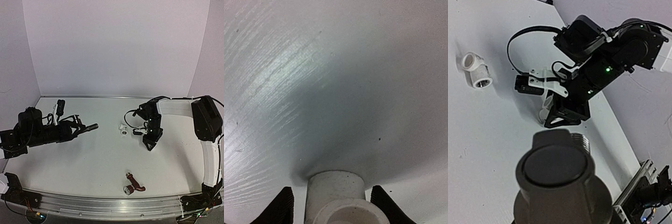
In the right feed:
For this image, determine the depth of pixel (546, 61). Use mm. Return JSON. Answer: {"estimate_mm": 607}
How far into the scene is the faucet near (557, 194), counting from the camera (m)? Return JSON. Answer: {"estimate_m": 0.060}
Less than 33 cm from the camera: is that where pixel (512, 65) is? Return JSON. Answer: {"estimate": false}
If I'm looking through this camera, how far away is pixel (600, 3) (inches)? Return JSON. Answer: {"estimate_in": 29.9}
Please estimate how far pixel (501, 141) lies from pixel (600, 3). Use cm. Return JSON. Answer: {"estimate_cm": 64.3}
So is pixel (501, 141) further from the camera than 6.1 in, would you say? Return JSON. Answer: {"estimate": true}
